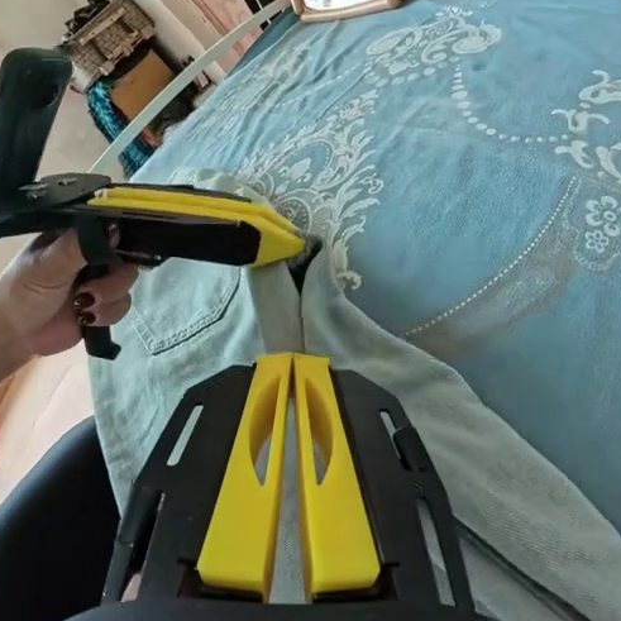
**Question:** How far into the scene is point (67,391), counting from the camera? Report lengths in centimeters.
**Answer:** 177.2 cm

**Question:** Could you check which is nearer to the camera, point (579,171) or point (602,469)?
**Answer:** point (602,469)

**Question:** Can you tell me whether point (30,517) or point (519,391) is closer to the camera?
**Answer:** point (519,391)

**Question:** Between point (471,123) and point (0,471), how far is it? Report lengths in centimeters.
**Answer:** 335.5 cm

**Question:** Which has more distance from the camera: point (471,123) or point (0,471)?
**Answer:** point (0,471)

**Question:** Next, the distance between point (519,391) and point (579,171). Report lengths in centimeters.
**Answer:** 19.8 cm

